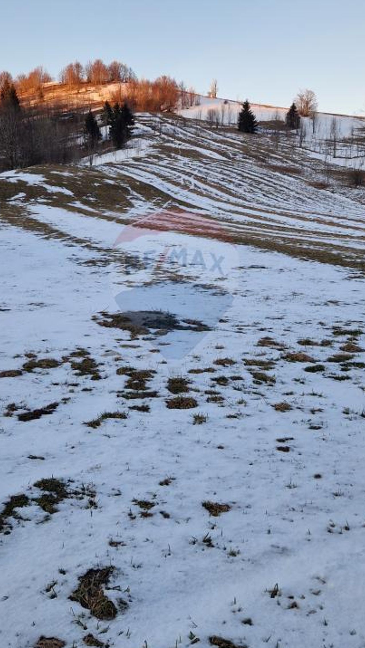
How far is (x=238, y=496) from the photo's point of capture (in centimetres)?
500

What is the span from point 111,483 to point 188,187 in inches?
2327

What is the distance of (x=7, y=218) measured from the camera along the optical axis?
94.6 ft

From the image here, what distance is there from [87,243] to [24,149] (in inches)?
1978

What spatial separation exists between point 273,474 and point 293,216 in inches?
1719

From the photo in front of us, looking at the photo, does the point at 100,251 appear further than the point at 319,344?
Yes

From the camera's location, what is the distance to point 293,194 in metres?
67.3

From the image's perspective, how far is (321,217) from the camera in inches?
1909

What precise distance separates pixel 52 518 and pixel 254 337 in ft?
22.2

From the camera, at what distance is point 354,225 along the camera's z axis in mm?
41796

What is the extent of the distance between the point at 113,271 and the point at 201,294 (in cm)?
449

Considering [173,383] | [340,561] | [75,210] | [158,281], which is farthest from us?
[75,210]

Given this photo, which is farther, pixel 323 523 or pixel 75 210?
pixel 75 210

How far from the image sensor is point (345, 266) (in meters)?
19.4

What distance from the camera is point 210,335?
10.5 metres

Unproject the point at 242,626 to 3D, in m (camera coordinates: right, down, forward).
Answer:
(0.45, 2.23, 3.49)

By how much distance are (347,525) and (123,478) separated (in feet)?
7.85

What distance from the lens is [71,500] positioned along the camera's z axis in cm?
484

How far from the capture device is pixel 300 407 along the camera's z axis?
7.03 meters

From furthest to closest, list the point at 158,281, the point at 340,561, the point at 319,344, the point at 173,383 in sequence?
1. the point at 158,281
2. the point at 319,344
3. the point at 173,383
4. the point at 340,561

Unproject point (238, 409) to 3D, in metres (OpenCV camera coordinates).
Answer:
(0.85, 1.29, 6.94)

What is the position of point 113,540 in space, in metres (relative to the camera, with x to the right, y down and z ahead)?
(-0.65, 2.01, 4.32)

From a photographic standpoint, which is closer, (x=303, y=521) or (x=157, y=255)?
(x=303, y=521)
